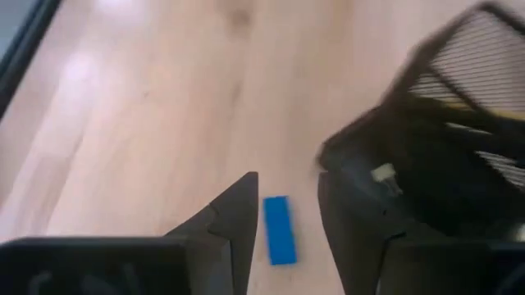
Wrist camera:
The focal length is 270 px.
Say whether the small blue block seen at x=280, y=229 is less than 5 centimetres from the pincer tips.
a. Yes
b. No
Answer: b
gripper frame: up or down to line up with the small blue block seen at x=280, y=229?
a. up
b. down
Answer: b
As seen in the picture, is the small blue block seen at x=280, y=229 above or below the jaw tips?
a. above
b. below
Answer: b
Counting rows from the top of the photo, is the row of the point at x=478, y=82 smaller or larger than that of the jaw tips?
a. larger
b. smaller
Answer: b
